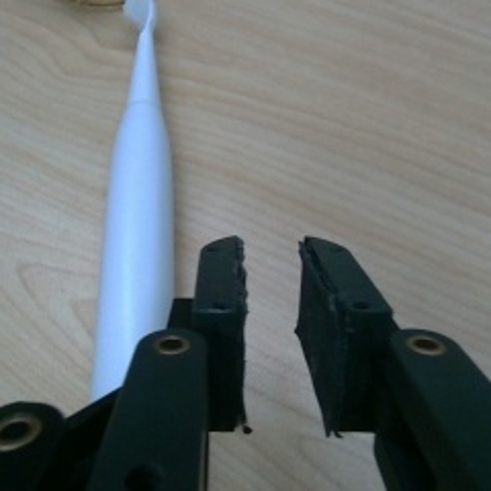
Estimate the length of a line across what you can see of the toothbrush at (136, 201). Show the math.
Actual size ≈ 2.3 cm
Edges: (109, 199), (172, 204)
Size in pixels = √((172 - 109)² + (204 - 199)²) = 63 px
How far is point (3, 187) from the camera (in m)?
0.188
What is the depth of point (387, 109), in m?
0.198
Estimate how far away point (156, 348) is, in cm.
7.1
